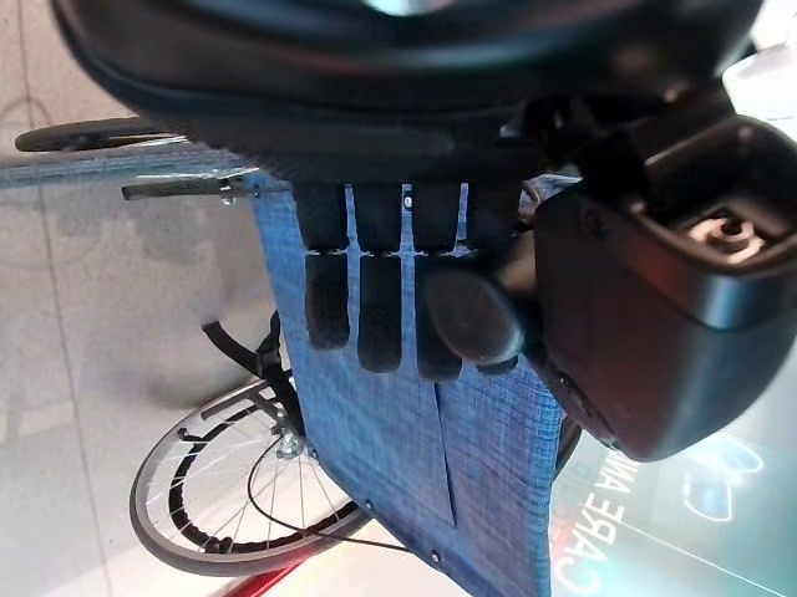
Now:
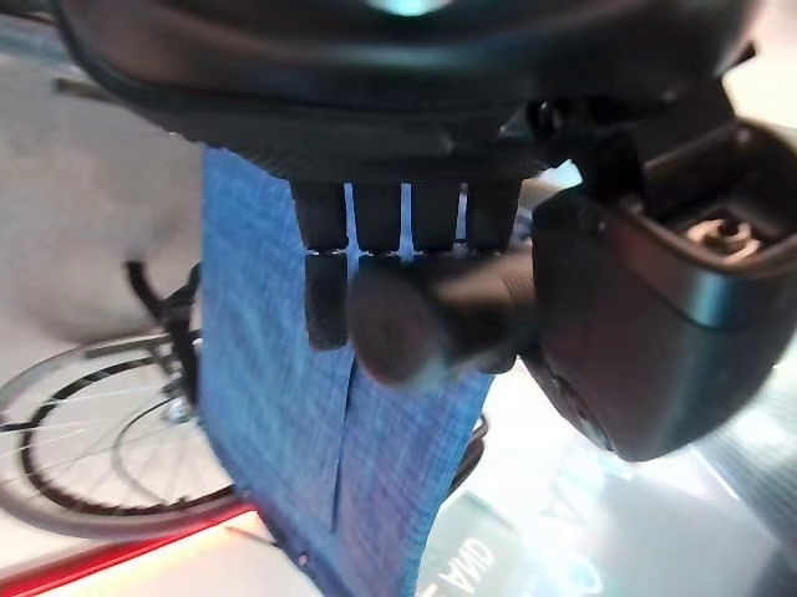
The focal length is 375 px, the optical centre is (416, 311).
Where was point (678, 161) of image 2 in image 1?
on the gripper
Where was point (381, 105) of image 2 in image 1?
on the gripper
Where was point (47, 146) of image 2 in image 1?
[122, 249]
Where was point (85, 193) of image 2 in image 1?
[162, 279]
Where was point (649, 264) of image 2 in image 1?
on the gripper
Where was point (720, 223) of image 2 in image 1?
on the gripper
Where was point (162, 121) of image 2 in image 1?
on the gripper
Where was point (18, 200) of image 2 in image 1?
[112, 302]
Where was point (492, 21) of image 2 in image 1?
on the gripper
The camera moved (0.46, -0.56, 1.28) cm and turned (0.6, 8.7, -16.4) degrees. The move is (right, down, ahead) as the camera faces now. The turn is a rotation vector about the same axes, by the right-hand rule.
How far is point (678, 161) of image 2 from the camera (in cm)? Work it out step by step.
Same point in image 1: it moves with the camera, so can't triangulate
Estimated depth ≈ 5.1 cm
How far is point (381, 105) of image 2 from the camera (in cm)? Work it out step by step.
Same point in image 1: it moves with the camera, so can't triangulate
Estimated depth ≈ 5.0 cm
